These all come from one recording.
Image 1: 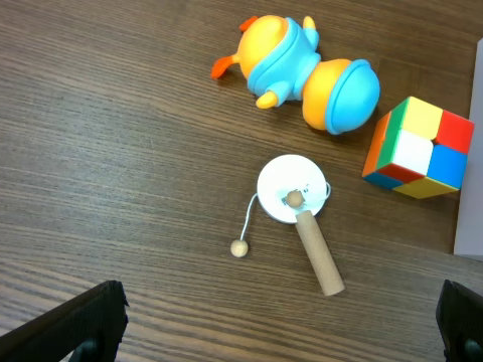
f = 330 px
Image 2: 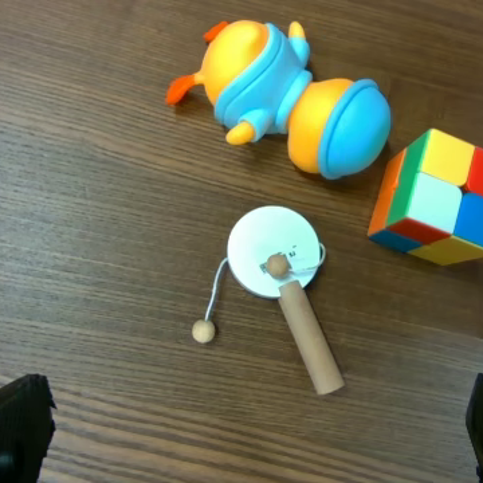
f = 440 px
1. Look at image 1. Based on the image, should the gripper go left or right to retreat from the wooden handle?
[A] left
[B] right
A
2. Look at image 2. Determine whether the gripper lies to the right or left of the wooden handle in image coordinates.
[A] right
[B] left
B
